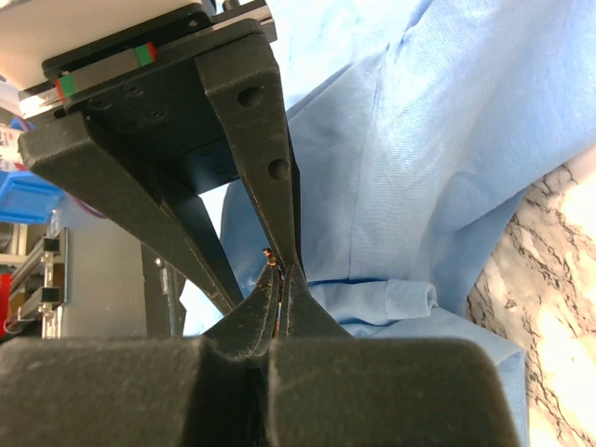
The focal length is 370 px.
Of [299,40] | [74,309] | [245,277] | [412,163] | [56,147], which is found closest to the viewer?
[56,147]

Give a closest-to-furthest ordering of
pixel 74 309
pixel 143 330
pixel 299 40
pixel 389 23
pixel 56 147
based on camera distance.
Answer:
1. pixel 56 147
2. pixel 389 23
3. pixel 299 40
4. pixel 143 330
5. pixel 74 309

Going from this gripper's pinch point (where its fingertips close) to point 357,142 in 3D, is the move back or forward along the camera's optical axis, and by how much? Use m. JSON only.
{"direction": "forward", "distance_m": 0.027}

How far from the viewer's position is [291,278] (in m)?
0.124

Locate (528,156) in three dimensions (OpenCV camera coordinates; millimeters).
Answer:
(119, -36, 189)

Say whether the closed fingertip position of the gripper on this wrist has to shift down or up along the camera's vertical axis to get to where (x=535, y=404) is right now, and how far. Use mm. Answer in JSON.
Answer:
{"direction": "down", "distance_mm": 81}

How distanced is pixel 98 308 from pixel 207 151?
579 millimetres

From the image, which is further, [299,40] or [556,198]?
[299,40]

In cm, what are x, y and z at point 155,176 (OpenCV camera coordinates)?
(-5.3, -1.8, 13.4)

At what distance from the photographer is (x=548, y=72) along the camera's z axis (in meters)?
0.176

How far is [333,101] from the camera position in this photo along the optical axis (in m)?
0.185

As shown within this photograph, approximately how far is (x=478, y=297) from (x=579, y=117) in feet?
0.377

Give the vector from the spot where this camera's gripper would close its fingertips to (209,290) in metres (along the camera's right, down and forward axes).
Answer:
(-0.032, 0.007, 0.004)

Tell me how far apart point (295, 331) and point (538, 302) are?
0.622 feet

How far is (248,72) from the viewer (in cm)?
9.9

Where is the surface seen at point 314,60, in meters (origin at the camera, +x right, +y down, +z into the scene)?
(0.013, -0.159, 0.353)

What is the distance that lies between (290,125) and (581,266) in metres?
0.177

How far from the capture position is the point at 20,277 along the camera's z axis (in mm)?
895

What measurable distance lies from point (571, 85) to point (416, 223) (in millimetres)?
99

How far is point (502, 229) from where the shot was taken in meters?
0.222

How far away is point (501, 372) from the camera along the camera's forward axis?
20.3cm

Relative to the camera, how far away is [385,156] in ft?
0.547

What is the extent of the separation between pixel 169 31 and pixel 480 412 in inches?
4.54

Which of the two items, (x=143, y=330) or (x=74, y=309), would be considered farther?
(x=74, y=309)

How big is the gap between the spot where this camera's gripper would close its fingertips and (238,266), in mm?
50

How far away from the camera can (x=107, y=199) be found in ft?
0.387

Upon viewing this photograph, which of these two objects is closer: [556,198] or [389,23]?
[556,198]
